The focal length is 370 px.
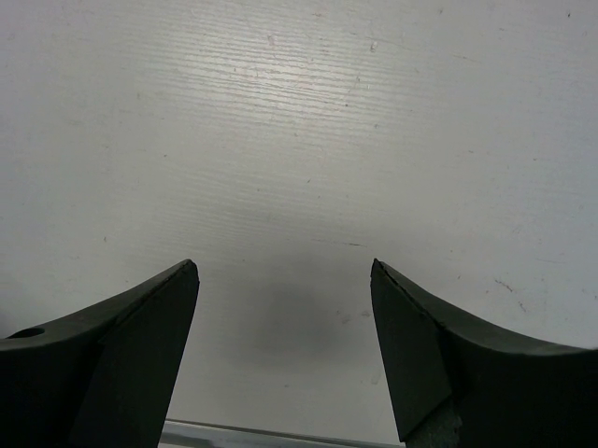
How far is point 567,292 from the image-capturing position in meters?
0.265

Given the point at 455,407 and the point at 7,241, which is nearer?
the point at 455,407

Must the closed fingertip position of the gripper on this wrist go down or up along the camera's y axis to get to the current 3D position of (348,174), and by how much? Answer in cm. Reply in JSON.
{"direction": "up", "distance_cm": 5.4}

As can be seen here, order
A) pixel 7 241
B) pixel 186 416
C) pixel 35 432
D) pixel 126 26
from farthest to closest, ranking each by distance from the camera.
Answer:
pixel 186 416 → pixel 7 241 → pixel 126 26 → pixel 35 432

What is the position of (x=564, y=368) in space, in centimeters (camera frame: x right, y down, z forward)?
(3.2, 1.7, 4.4)

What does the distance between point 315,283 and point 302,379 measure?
0.077 m

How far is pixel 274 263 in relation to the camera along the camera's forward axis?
256 mm

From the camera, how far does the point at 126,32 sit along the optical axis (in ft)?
0.738

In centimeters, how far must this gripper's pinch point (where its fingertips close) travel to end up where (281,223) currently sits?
10.3

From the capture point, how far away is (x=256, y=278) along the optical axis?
258 millimetres

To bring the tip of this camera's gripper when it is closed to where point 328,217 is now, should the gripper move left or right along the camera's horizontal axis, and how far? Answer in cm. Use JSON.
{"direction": "right", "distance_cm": 2.6}

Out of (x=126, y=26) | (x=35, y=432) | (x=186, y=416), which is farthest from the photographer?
(x=186, y=416)

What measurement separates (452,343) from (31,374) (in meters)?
0.075

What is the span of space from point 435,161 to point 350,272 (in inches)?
3.74

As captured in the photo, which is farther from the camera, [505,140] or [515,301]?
[515,301]

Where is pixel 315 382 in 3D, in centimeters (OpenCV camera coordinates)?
(1.2, 11.5, 27.5)

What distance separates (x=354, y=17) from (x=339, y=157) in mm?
87

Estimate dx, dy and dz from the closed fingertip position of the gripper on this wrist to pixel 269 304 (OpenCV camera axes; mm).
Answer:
(-15, 37, 112)

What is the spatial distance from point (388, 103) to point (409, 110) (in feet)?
0.049

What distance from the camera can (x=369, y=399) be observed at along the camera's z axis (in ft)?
0.913

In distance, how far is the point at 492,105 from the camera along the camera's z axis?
23.9 centimetres

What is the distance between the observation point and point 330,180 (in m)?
0.246

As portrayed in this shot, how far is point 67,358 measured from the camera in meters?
0.066

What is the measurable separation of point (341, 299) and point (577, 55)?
8.77 inches

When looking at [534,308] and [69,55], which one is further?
[534,308]

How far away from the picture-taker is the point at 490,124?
0.241 m

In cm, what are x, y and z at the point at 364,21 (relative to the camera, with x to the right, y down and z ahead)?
(4.1, -13.1, 22.7)
